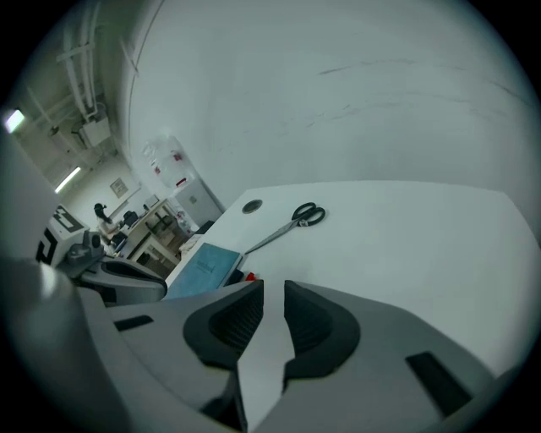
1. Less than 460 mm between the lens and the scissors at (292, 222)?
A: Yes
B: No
A
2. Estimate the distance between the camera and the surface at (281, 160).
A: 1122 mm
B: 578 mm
B
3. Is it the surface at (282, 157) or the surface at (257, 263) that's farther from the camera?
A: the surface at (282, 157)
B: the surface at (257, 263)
A
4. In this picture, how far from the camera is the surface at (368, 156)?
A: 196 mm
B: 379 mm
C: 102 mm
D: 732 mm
B
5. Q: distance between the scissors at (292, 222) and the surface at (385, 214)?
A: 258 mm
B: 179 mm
B
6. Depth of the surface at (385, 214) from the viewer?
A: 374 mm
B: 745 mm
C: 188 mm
C
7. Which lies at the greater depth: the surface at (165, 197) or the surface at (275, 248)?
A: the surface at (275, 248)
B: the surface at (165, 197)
B
